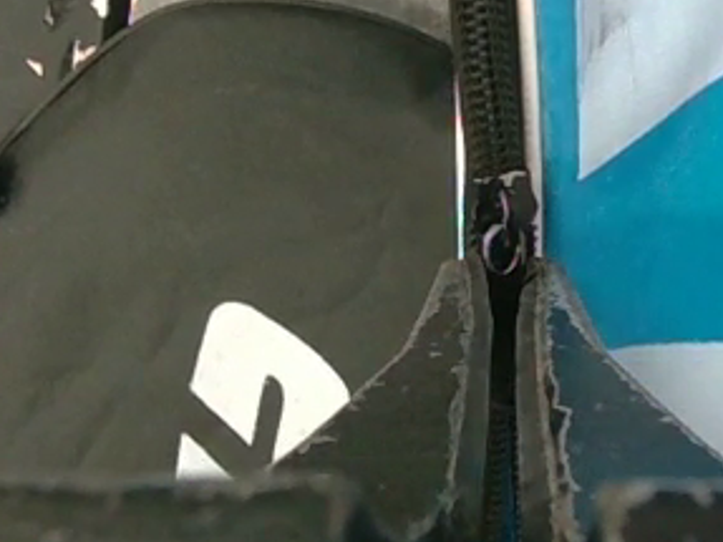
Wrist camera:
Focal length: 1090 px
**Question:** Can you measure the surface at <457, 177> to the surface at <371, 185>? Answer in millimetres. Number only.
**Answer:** 22

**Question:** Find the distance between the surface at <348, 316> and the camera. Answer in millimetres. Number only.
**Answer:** 261

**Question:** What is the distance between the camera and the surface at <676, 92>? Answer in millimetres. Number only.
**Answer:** 149

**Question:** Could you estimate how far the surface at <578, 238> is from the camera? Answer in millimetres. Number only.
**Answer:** 157

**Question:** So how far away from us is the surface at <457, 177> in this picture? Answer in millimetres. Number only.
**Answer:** 247

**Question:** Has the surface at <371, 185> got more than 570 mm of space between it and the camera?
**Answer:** no

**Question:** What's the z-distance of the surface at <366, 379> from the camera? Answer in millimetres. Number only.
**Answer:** 261

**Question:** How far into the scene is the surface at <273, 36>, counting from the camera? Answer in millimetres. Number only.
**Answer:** 265

